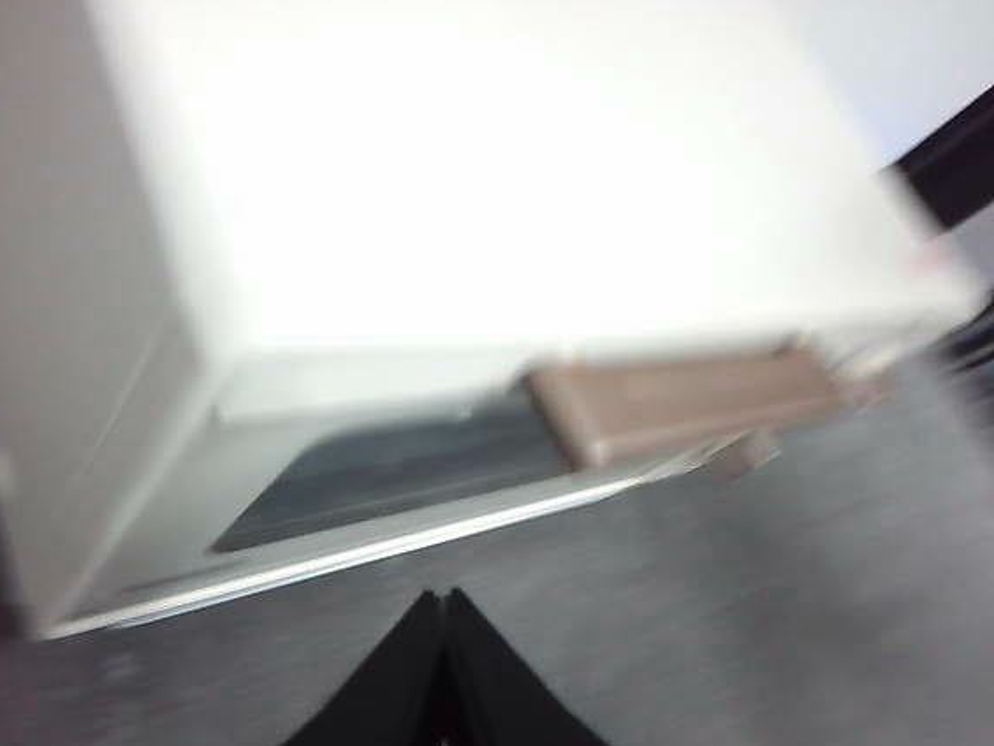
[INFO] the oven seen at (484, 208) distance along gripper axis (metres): 0.071
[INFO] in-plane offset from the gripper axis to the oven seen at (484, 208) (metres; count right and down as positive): [0.008, -0.054]
